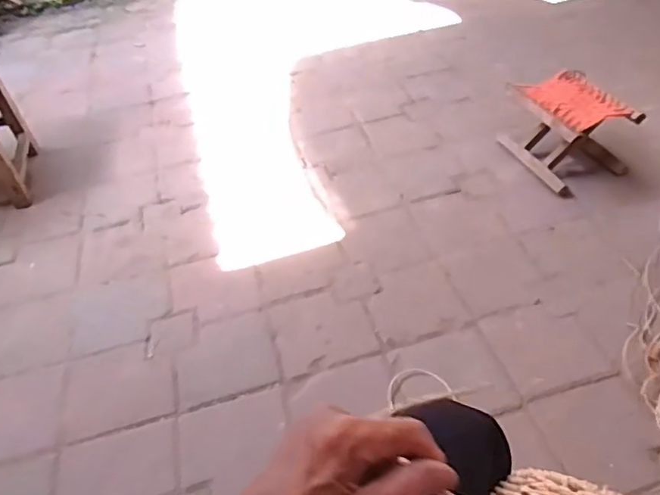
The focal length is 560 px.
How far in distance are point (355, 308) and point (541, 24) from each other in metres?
1.668

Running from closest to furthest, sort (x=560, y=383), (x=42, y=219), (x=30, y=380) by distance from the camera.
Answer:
(x=560, y=383) → (x=30, y=380) → (x=42, y=219)

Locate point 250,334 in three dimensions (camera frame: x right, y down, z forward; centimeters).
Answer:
(-16.7, 18.5, 121.0)

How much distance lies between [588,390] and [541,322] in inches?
7.02

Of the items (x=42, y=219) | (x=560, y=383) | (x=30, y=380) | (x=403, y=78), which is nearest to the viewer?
(x=560, y=383)

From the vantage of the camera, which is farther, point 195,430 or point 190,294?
point 190,294

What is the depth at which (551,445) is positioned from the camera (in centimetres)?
94.8

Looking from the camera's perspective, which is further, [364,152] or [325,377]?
[364,152]

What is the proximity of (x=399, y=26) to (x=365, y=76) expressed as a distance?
50.6 cm

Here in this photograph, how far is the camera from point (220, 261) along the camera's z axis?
1.375 m

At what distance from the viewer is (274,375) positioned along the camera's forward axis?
1.109 m

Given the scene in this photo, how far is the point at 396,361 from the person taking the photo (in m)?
1.091

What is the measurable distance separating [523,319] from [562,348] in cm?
11.0

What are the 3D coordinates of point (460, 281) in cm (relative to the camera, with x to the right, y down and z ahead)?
(29.6, 7.8, 124.9)

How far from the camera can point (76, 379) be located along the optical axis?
1143 mm

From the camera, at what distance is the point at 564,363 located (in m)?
1.051

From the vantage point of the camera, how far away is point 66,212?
1562 millimetres

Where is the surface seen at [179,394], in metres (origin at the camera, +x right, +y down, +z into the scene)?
(-0.288, 0.282, 1.097)

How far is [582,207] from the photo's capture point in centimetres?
139.2

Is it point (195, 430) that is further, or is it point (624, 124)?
point (624, 124)

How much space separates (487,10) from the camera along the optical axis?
238.6 cm

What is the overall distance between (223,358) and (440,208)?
664 mm

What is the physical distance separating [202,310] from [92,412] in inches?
11.49
